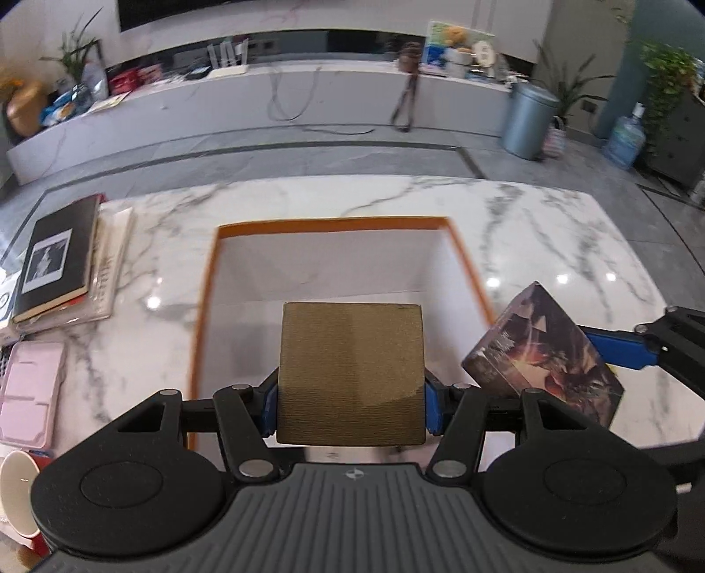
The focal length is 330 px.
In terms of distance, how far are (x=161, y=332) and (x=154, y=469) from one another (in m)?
0.32

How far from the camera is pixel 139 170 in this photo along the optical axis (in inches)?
48.57

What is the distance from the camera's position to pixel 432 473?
60 mm

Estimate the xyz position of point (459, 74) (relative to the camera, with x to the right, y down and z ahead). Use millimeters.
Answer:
(552, -1158, 1382)

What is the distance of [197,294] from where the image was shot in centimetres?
35.6

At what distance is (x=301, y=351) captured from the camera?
0.394 ft

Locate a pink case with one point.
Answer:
[29, 392]

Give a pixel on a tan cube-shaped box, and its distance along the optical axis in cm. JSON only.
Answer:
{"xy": [351, 373], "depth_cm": 11.8}

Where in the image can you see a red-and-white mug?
(20, 496)

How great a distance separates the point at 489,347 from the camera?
0.13m

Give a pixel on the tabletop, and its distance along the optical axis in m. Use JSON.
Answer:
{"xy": [551, 229], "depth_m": 0.481}

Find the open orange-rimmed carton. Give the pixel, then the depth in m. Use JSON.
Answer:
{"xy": [337, 224], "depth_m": 0.282}

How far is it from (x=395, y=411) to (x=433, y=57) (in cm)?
189.0

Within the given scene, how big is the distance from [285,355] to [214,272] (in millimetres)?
163

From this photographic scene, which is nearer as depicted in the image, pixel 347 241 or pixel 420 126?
pixel 347 241

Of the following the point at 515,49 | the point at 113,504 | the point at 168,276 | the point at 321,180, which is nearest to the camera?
the point at 113,504

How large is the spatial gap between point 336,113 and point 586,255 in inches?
53.50

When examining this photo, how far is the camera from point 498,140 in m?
1.58

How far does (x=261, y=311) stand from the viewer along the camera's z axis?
0.34 metres

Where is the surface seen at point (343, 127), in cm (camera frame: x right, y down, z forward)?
(-5.0, -82.6, 148.0)

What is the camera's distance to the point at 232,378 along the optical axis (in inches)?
10.68

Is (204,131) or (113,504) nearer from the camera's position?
(113,504)
